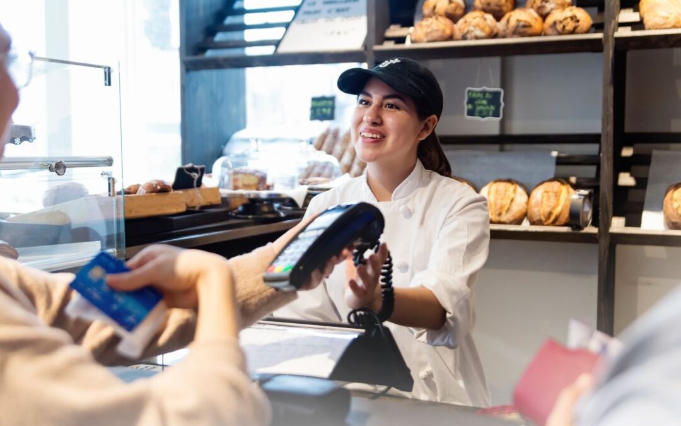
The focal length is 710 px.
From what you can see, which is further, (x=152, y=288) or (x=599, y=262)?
(x=599, y=262)

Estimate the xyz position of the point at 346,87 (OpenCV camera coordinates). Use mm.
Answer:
(16, -335, 1893)

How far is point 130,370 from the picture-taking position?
1.00 metres

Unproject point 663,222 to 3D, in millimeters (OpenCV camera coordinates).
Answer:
(1164, 34, 2555)

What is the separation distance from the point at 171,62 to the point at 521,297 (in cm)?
204

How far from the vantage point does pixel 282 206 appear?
283 centimetres

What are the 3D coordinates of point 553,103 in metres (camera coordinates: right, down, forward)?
(0.90, -0.46, 3.01)

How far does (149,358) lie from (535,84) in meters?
2.35

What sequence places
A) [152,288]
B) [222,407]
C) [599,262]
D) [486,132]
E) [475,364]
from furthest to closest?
[486,132]
[599,262]
[475,364]
[152,288]
[222,407]

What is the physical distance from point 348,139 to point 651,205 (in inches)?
50.5

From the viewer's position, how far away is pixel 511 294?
10.2ft

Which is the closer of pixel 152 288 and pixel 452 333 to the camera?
pixel 152 288

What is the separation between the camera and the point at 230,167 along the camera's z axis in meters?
3.00

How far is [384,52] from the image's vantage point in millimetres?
2844

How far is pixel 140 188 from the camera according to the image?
7.55 feet

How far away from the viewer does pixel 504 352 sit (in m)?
3.07

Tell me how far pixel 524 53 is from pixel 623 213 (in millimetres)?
730

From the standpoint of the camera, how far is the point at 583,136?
2887mm

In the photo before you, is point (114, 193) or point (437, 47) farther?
point (437, 47)

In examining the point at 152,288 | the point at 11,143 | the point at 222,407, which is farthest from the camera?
the point at 11,143

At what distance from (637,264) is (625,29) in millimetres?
942

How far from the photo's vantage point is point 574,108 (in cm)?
297

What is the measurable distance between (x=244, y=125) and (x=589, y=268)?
1.86m
